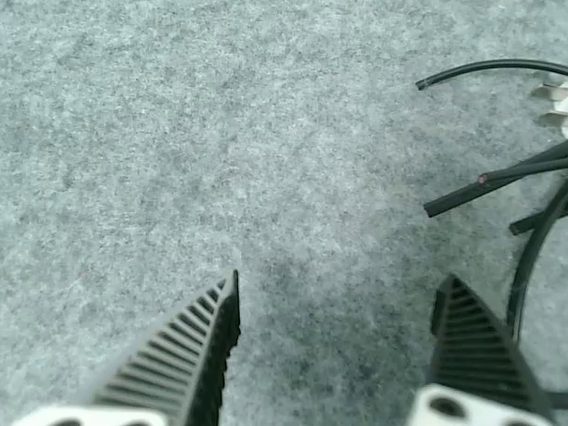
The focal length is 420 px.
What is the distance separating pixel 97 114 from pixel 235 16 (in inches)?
3.00

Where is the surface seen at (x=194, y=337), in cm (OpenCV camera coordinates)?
(-2.1, 2.9, 9.6)

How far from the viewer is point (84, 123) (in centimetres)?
17.7

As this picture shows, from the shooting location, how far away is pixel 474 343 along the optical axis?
3.66 inches

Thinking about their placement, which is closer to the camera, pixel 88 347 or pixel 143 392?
pixel 143 392

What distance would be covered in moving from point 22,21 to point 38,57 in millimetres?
24

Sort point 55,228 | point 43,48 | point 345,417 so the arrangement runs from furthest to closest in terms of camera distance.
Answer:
point 43,48 → point 55,228 → point 345,417

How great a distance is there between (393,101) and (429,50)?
0.103 feet

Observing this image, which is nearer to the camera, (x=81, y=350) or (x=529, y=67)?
(x=81, y=350)

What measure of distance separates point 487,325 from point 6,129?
193 millimetres

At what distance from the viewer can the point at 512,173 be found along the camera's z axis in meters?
0.14

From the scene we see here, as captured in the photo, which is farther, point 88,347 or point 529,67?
point 529,67

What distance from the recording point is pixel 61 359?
14.8 cm

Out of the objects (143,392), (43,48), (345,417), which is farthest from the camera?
(43,48)

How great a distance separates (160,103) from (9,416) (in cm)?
12.9

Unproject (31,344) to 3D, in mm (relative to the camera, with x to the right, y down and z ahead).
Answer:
(-91, 47, 150)

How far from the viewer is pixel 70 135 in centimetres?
17.5

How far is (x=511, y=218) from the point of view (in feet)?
0.53

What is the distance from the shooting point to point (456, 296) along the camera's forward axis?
111 mm

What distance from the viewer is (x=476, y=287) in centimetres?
15.4

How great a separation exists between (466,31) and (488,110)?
0.134ft

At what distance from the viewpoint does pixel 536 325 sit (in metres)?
0.15

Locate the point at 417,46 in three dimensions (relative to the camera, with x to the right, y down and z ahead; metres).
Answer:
(0.059, -0.074, 0.186)
